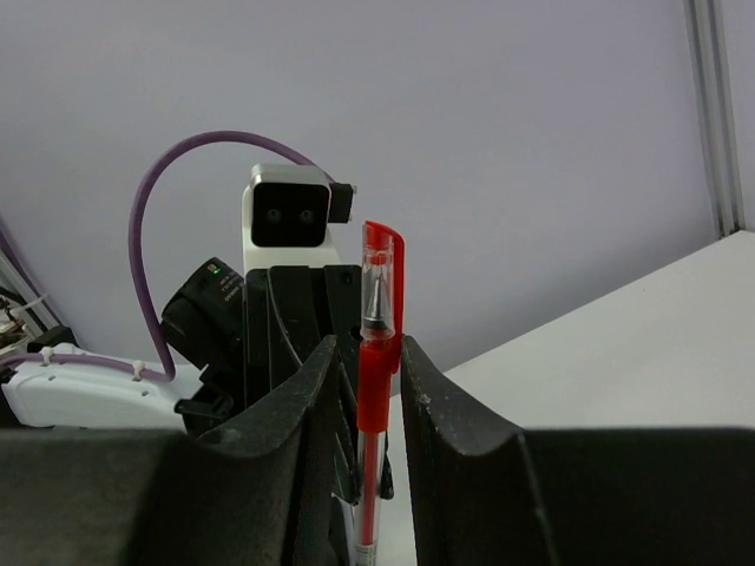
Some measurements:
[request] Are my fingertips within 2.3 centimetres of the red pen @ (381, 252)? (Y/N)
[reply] N
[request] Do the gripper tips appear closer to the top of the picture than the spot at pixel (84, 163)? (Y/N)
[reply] N
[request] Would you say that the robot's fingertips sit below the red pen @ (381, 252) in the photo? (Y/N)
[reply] Y
